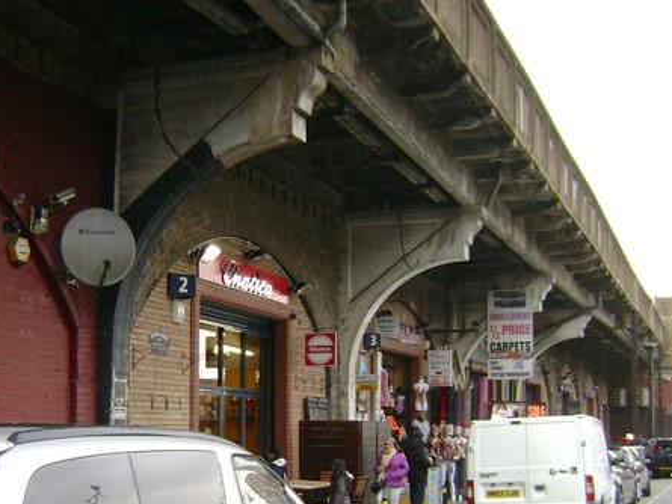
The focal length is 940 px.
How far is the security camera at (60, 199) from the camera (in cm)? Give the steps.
Edge pixels: (47, 203), (77, 193)
Physical span ~ 33.3 cm
Apparent span = sqrt((77 - 47)**2 + (203 - 193)**2) = 32 px
Distance = focal length * physical span / apparent span = 940 * 33.3 / 32 = 978.2 cm
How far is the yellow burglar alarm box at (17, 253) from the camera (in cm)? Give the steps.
Edge pixels: (19, 235), (19, 266)
Physical span ~ 32.0 cm
Apparent span = 266 - 235 = 31 px
Distance = focal length * physical span / apparent span = 940 * 32.0 / 31 = 970.3 cm
